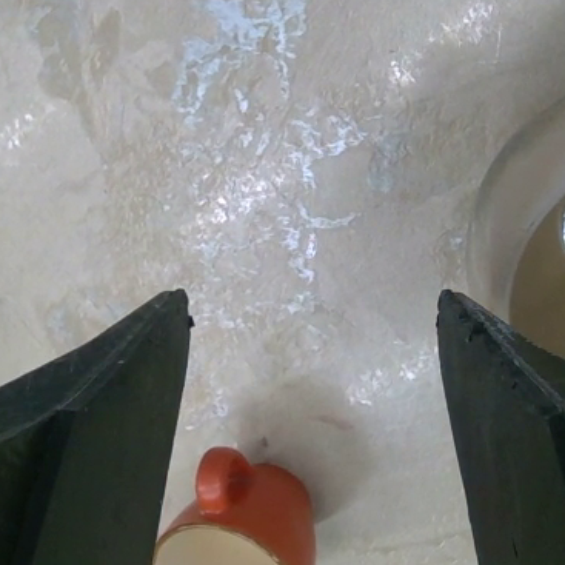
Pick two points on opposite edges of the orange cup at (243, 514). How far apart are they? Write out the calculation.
True size ≈ 5.5 cm
Edges: (180, 514), (311, 514)
Size in the image = 311 - 180 = 131 px
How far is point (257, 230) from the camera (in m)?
0.267
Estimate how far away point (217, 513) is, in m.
0.251
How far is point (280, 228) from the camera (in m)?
0.264
